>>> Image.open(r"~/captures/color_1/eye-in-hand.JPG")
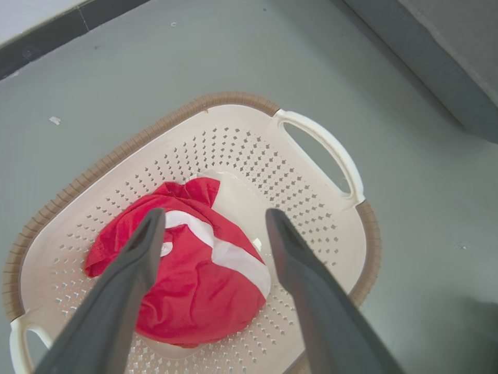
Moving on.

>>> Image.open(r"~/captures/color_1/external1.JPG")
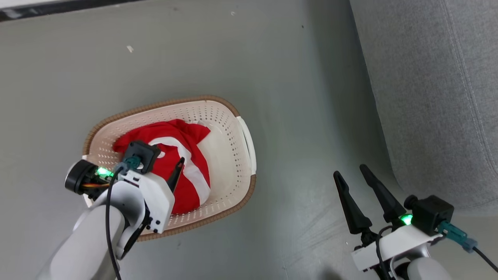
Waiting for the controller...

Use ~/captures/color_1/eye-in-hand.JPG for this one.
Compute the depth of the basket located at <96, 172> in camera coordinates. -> The basket located at <96, 172> appears at a camera distance of 20.5 centimetres.
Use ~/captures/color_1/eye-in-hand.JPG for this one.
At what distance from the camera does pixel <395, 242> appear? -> The estimated depth of pixel <395, 242> from the camera is 42.2 centimetres.
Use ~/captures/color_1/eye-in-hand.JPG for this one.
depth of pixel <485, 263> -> The image puts pixel <485, 263> at a depth of 45.3 centimetres.
